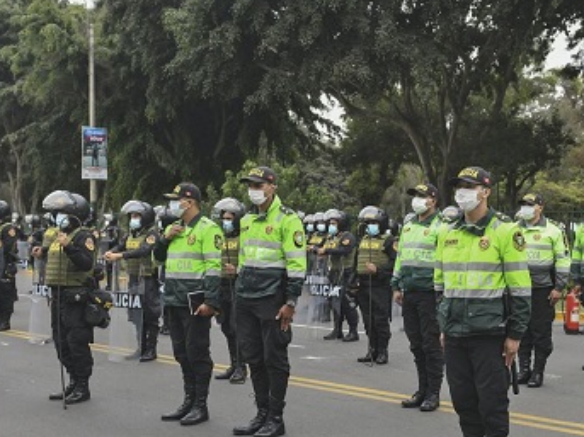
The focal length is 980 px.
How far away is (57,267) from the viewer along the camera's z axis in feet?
31.1

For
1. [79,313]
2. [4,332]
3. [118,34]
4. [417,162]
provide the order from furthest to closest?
[417,162]
[118,34]
[4,332]
[79,313]

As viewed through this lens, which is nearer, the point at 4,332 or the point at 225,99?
the point at 4,332

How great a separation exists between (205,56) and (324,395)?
653 inches

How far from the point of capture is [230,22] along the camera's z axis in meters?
24.2

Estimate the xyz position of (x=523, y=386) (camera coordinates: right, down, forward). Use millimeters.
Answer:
(2422, 1763, 10126)

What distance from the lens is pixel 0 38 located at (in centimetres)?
4150

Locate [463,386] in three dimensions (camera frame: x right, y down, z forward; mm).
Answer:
(1078, 1058, 6087)

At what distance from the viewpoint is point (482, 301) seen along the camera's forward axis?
5.95m

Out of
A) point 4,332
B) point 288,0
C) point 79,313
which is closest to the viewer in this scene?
point 79,313

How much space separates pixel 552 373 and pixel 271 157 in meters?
24.8

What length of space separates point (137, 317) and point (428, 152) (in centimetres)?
1889

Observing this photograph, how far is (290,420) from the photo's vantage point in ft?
27.3

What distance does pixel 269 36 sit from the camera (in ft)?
75.8

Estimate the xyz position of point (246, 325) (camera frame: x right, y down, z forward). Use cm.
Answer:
(-36, 86, 782)

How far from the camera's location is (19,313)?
702 inches

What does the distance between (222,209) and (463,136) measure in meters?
23.1

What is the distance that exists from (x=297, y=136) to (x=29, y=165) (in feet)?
36.9

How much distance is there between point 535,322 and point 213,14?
53.0 feet

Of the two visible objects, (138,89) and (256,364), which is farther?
(138,89)

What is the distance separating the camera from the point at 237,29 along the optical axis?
23993 millimetres

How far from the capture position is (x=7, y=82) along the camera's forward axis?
40618 millimetres

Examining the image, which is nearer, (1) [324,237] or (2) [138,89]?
(1) [324,237]
